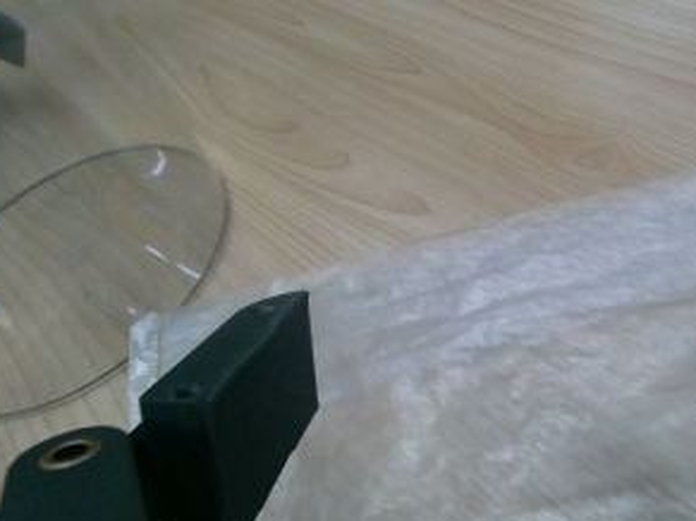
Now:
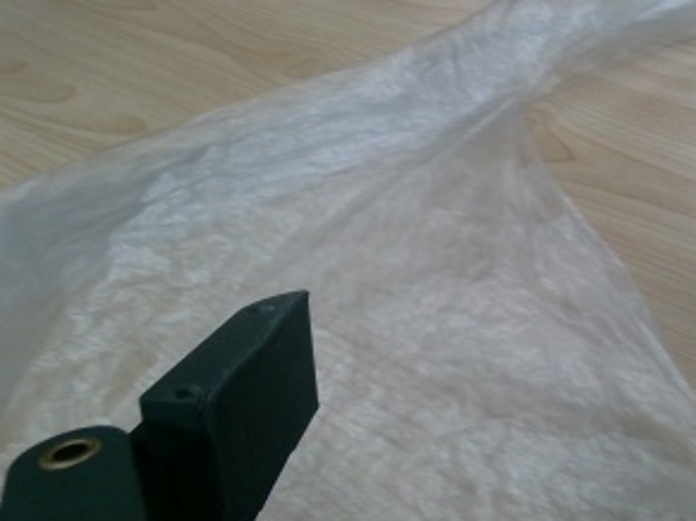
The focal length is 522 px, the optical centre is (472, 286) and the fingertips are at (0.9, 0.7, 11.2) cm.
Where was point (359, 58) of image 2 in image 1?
[662, 152]
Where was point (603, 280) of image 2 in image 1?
out of view
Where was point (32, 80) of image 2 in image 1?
[307, 142]
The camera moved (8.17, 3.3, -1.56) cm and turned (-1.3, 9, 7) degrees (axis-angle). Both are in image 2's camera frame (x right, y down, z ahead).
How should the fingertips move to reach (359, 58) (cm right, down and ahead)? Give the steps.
In image 1: (662, 152)
Lens distortion: small
With the camera's turn undone = (662, 152) rotated by (1.3, -9, -7) degrees = (557, 128)
Shift in x = 557 - 359 = 198 px
Pixels from centre = 557 - 472 = 85 px
Depth = (focal length * move right - pixels from centre * move ahead) / shift = (522 * 8.17 - 85 * (-1.56)) / 198 = (4264.74 - (-132.6)) / 198 = 4397.34 / 198 = 22.2 cm
Right of the camera = (x - centre x) * depth / focal length = (359 - 472) * 22.2 / 522 = -4.8 cm
Down from the camera = (y - centre y) * depth / focal length = (58 - 286) * 22.2 / 522 = -9.7 cm
Offset = (right, down, depth) - fingertips = (-4.8, -9.7, 22.2) - (0.9, 0.7, 11.2) = (-5.7, -10.4, 11.0) cm
Is that point where the fingertips would close? no
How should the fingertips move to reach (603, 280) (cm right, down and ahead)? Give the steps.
In image 1: out of view, so can't triangulate
Depth ~ 15.7 cm
Right of the camera = (x - centre x) * depth / focal length = (603 - 472) * 15.7 / 522 = 3.9 cm
Down from the camera = (y - centre y) * depth / focal length = (280 - 286) * 15.7 / 522 = -0.2 cm
Offset = (right, down, depth) - fingertips = (3.9, -0.2, 15.7) - (0.9, 0.7, 11.2) = (3.0, -0.9, 4.5) cm
Is that point where the fingertips would close? no
